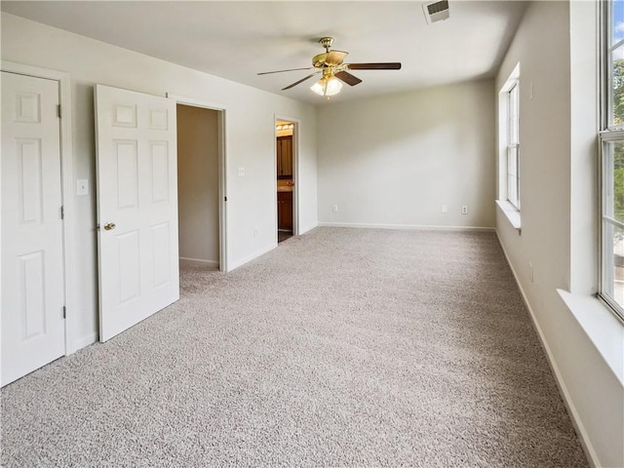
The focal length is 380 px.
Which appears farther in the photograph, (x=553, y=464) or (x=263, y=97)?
(x=263, y=97)

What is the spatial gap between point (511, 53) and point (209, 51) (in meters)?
3.11

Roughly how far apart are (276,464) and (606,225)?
187cm

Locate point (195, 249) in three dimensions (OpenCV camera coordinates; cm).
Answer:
(-159, 21, 516)

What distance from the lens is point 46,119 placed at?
2.55m

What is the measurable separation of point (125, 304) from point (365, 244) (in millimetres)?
3837

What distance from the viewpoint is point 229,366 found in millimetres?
2467

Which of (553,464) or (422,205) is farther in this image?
(422,205)

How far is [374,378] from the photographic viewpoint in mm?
2281

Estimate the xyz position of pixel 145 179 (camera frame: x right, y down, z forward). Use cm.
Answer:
(-145, -47, 330)

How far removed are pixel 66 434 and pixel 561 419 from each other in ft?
7.93

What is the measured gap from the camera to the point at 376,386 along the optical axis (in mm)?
2199

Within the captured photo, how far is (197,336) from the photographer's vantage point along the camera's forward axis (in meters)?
2.92

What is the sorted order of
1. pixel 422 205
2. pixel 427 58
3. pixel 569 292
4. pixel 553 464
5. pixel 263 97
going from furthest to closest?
pixel 422 205 > pixel 263 97 > pixel 427 58 > pixel 569 292 > pixel 553 464

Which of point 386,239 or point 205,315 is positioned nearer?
point 205,315

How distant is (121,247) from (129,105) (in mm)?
1159

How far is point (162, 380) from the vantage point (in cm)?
232

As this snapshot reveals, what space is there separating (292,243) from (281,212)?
63.4 inches

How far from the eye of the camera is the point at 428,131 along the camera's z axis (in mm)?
6781

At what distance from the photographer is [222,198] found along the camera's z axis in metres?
4.75

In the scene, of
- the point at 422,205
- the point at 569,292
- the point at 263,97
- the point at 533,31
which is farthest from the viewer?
the point at 422,205

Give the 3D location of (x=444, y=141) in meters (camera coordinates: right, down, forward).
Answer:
(2.34, -1.64, 6.71)

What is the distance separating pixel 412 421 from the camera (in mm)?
1885
